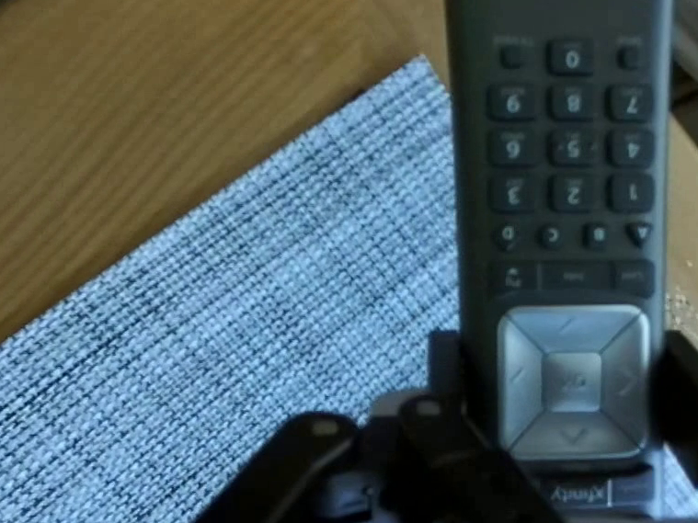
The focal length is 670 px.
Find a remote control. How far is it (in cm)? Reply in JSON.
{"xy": [560, 18], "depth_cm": 14.4}
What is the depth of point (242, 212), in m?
0.209
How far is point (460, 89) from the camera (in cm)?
14.7
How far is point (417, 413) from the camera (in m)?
0.124
